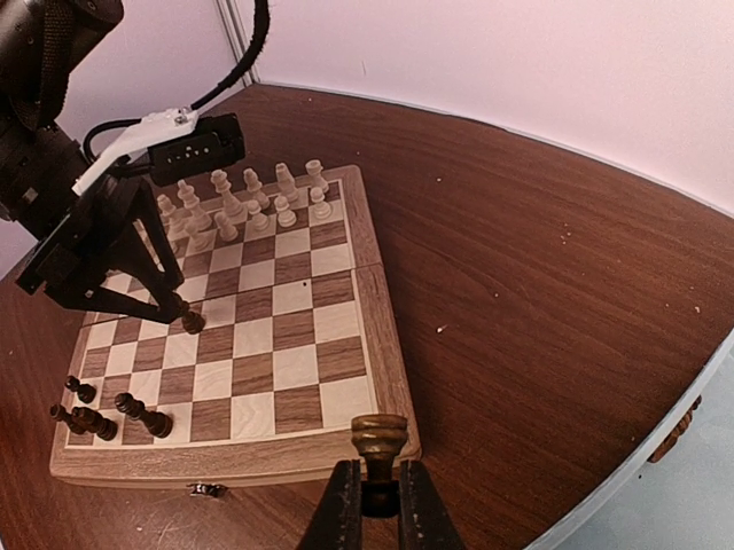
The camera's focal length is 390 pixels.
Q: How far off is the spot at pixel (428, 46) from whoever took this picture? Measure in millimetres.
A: 463
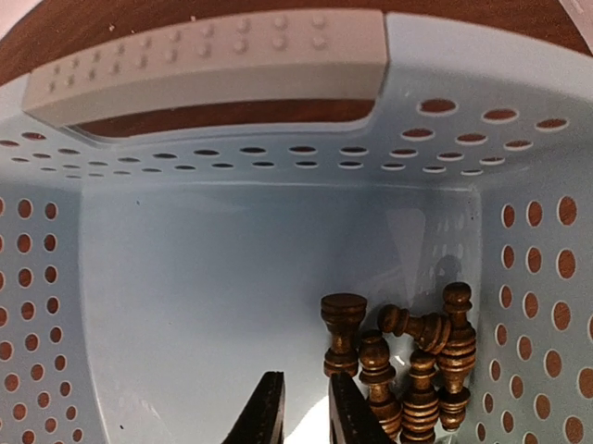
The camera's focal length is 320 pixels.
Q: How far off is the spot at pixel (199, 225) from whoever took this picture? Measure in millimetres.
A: 128
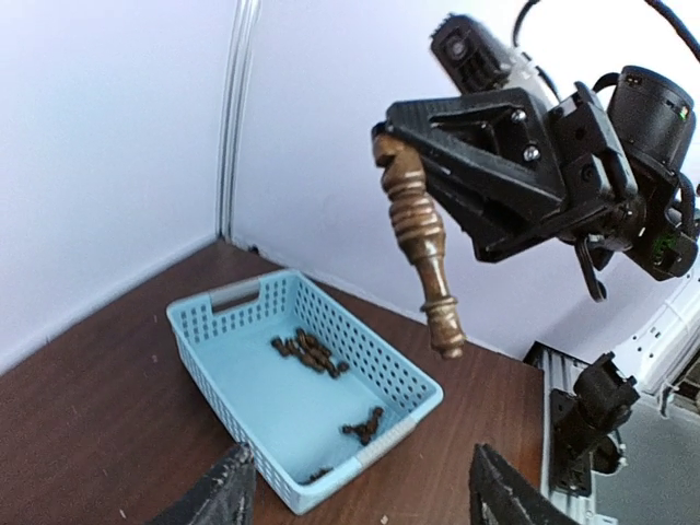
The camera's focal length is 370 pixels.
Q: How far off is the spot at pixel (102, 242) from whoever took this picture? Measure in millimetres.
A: 499
